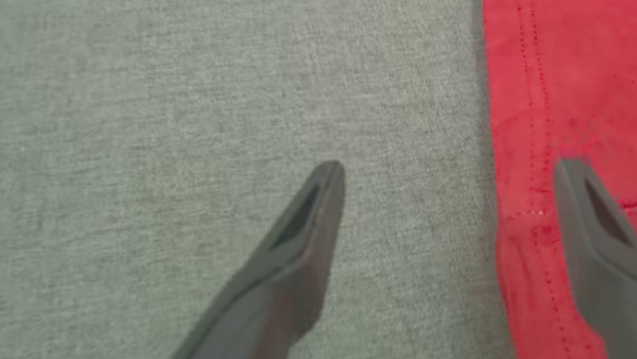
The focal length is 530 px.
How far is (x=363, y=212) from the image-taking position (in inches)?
5.96

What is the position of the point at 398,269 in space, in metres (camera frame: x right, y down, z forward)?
(0.022, 0.025, 0.143)

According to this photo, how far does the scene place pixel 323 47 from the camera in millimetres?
184

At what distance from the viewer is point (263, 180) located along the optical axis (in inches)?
6.22

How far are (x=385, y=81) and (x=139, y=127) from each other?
0.250 feet

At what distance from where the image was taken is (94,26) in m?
0.193

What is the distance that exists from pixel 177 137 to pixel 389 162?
0.063 m

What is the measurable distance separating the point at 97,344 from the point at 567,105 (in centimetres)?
14.1

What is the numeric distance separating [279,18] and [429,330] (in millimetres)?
120

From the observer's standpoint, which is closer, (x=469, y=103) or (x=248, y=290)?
(x=248, y=290)

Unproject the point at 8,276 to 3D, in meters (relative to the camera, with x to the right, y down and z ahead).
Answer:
(-0.076, 0.024, 0.149)

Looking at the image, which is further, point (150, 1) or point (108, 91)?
point (150, 1)

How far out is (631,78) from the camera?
0.146 meters

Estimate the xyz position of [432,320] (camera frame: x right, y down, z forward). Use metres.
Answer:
(0.030, 0.038, 0.137)

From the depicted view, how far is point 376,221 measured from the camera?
15.0 centimetres

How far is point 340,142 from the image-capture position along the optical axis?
163 mm

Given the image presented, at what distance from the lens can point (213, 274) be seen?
146 mm

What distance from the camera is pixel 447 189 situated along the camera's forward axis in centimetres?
15.3

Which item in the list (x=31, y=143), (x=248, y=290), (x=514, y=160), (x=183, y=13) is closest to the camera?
(x=248, y=290)

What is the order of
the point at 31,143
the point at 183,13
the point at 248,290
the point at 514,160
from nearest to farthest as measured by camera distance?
the point at 248,290 → the point at 514,160 → the point at 31,143 → the point at 183,13

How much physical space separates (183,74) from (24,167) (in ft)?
0.166

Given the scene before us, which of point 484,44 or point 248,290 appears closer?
point 248,290

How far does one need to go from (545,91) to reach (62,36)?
0.159 meters
